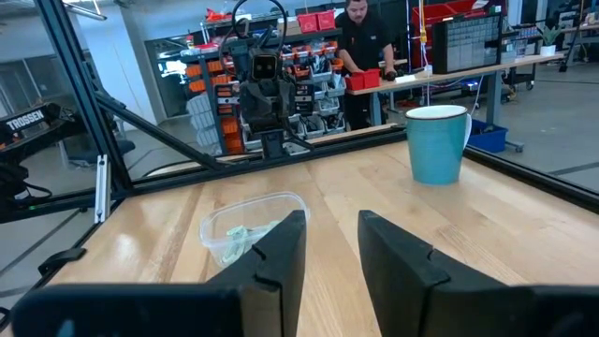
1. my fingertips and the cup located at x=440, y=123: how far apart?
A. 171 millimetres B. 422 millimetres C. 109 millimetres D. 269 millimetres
B
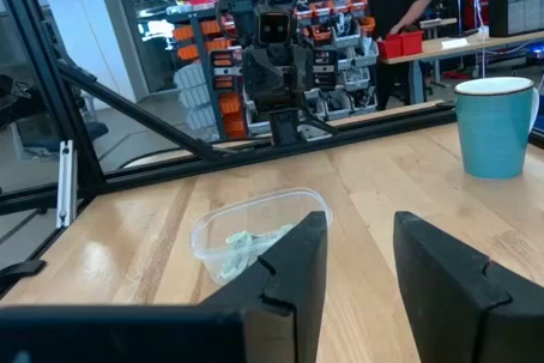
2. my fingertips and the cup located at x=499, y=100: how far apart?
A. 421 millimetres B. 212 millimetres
A
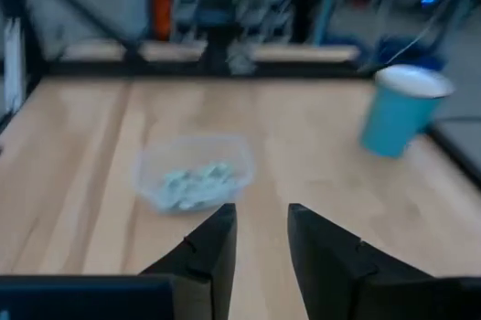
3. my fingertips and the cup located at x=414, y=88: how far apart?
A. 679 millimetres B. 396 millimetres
B
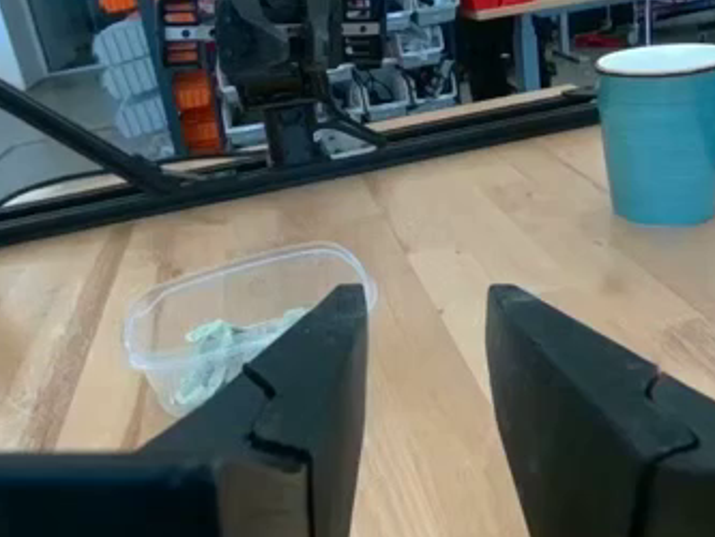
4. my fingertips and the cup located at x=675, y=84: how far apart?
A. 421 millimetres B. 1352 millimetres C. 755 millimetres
A
